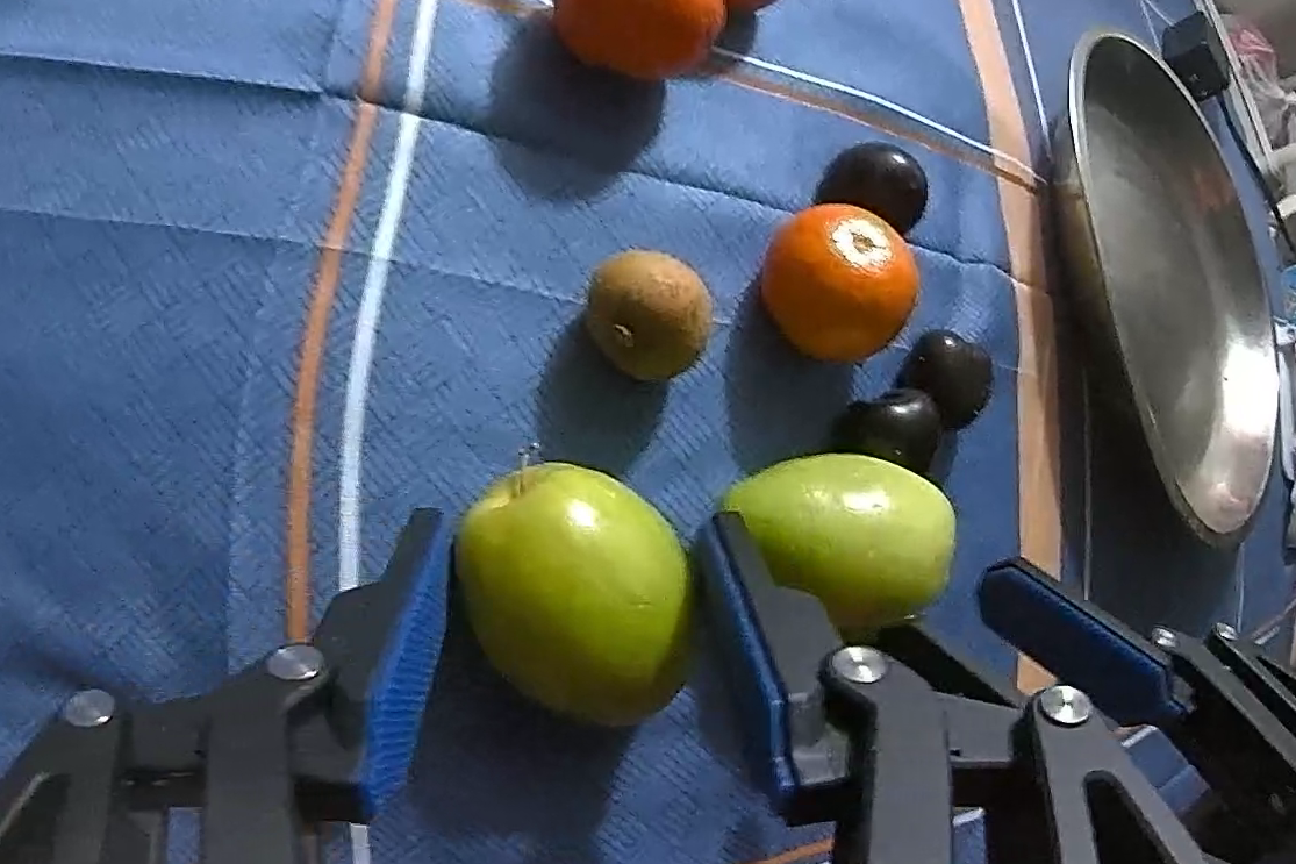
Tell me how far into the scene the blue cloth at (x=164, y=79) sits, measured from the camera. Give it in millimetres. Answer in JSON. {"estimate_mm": 133}
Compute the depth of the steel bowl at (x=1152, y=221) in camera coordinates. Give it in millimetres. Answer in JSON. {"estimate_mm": 262}
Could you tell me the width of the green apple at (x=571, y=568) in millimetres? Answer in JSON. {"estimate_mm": 38}
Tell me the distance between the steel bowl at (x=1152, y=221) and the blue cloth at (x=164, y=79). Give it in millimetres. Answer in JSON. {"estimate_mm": 401}
